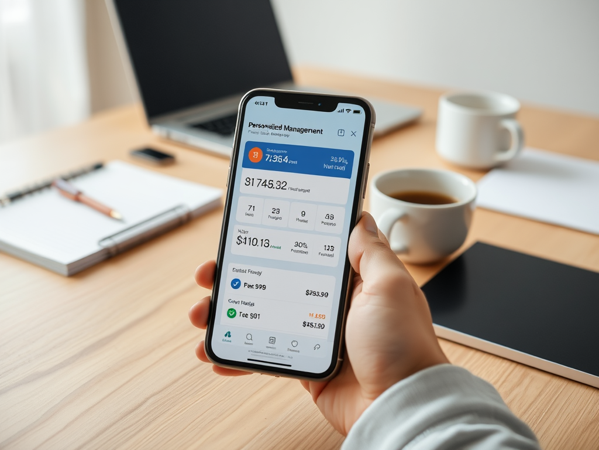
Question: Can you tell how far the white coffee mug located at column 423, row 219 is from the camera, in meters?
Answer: It's roughly 0.965 meters from the lens.

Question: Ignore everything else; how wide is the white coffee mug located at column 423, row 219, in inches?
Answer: About 4.2 inches across.

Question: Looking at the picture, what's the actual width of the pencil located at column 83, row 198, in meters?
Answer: Just about 0.011 meters.

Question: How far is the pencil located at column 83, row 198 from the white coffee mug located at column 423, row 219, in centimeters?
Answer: roughly 43.2 centimeters

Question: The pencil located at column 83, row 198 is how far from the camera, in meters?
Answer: 1.099 meters.

